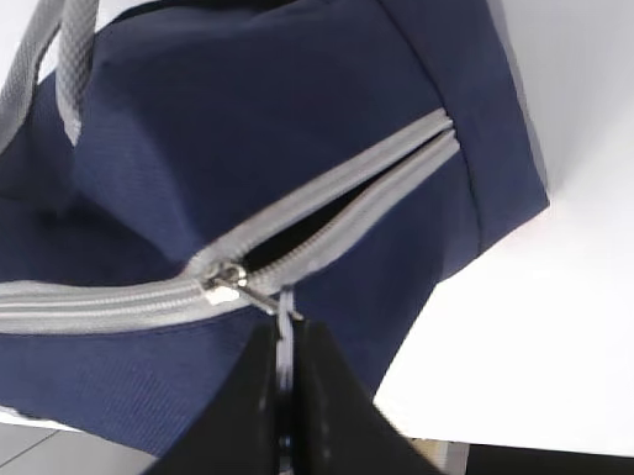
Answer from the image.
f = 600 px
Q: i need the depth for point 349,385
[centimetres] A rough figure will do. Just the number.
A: 9
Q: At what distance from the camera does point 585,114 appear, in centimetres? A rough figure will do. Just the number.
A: 29
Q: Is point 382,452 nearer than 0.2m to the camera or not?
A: yes
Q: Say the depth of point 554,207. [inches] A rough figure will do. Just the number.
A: 12
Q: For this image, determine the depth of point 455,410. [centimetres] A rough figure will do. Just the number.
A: 37
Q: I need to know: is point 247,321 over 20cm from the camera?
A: no
